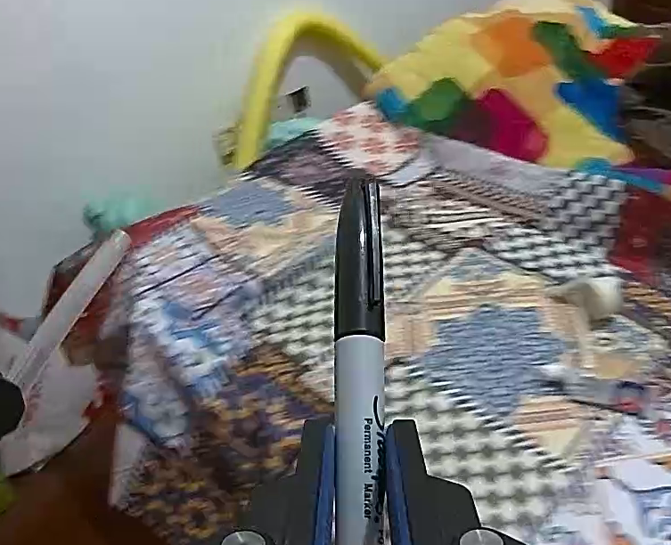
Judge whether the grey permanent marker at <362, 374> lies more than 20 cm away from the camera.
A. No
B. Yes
A.
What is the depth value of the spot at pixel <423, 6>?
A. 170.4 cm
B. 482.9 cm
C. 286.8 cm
A.
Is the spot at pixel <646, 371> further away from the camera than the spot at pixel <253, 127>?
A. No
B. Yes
A.
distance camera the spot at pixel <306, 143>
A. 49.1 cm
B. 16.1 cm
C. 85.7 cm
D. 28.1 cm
C.
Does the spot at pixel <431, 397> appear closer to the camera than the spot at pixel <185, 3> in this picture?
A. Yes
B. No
A.
